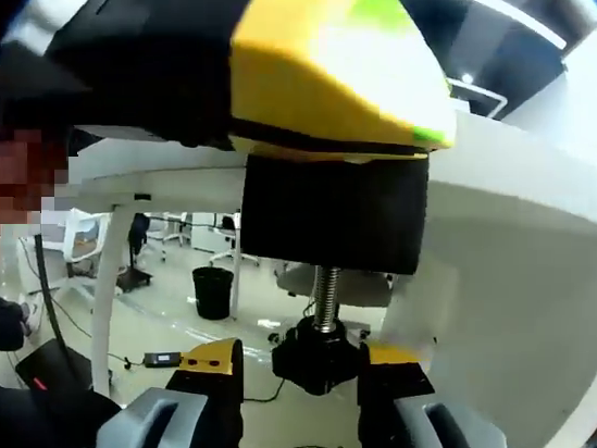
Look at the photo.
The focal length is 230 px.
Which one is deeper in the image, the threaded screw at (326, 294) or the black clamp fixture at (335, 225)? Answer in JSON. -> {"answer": "threaded screw"}
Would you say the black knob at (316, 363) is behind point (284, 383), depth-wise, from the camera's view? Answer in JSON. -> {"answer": false}
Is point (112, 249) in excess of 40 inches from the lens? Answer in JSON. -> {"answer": false}
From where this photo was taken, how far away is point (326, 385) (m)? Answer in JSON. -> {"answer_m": 0.076}
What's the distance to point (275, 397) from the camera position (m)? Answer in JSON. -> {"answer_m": 0.688}
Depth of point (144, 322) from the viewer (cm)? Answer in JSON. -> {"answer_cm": 101.7}
